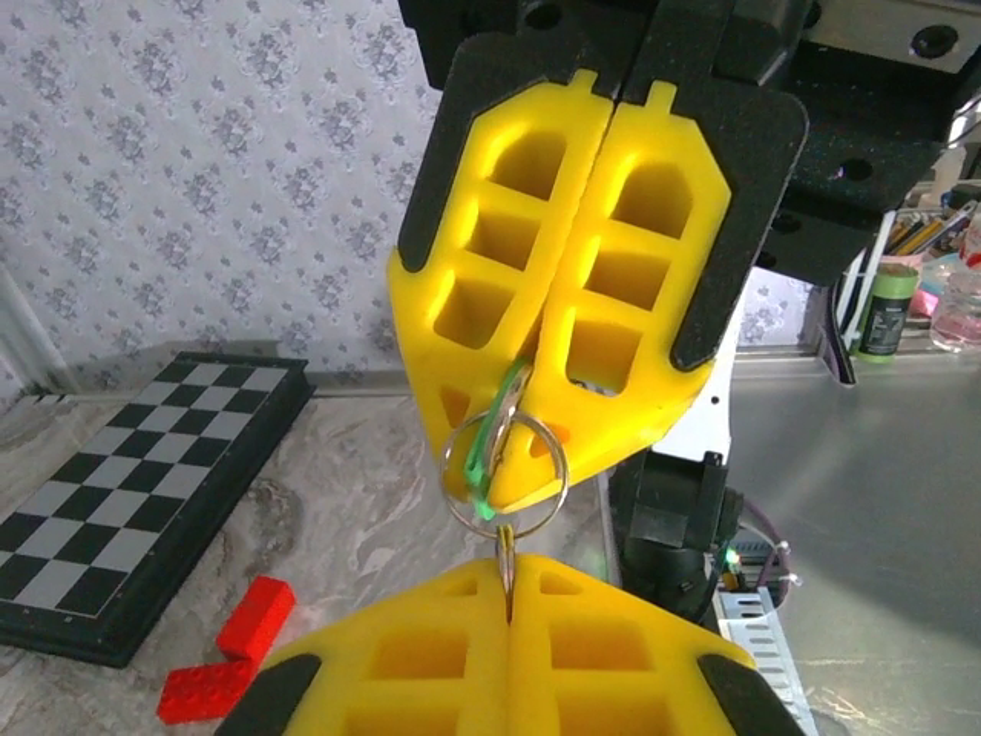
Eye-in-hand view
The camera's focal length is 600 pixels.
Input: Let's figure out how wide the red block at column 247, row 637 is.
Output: It's about 3.6 centimeters across.
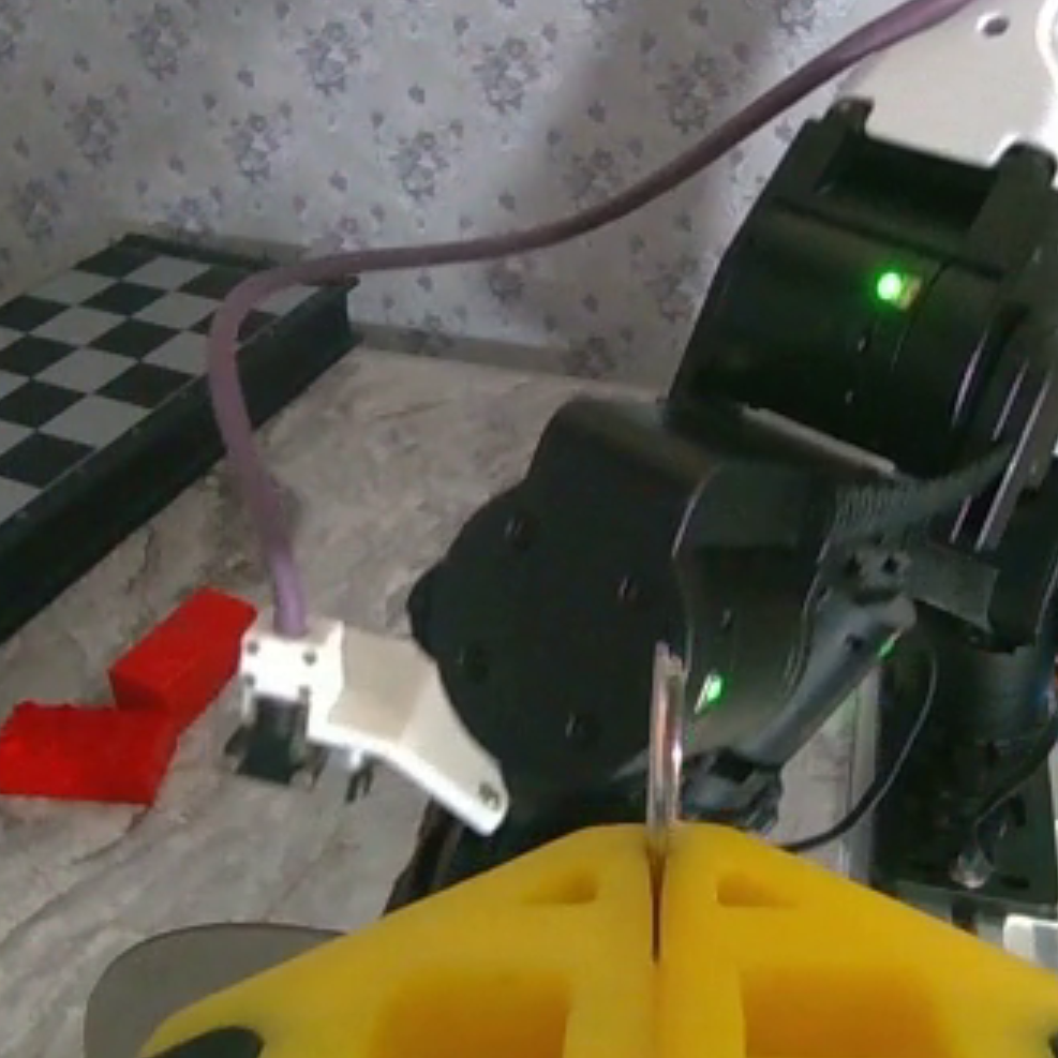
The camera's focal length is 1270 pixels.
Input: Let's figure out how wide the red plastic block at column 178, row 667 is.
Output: It's about 3.6 centimeters across.
